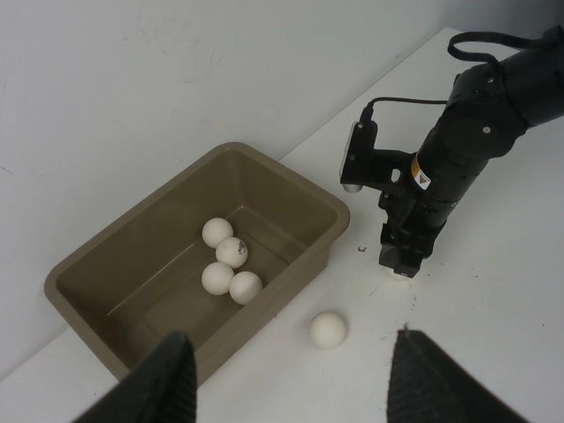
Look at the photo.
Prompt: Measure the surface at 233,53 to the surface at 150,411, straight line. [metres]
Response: 0.671m

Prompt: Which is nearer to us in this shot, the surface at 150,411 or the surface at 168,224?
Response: The surface at 150,411 is closest.

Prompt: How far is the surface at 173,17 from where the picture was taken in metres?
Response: I'd estimate 0.633m.

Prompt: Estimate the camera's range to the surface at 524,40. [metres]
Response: I'd say 0.459m.

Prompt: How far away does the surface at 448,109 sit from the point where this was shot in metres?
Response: Roughly 0.498m.

